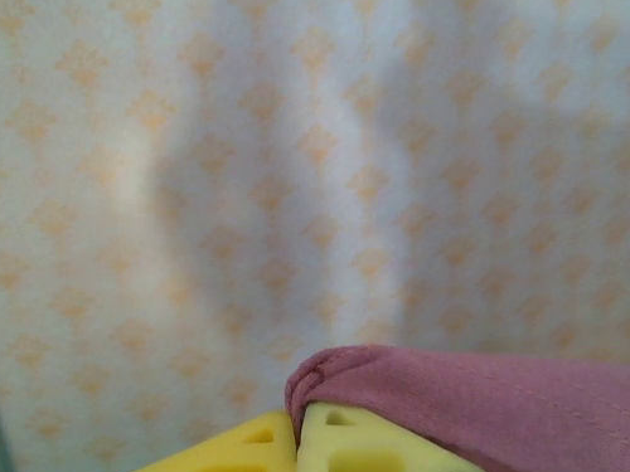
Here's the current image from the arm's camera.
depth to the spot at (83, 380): 0.698 meters
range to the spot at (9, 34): 0.547 meters
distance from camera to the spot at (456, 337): 0.827 meters
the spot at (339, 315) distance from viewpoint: 0.763 meters
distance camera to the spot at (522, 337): 0.858 meters
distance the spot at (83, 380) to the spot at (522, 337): 0.707 meters
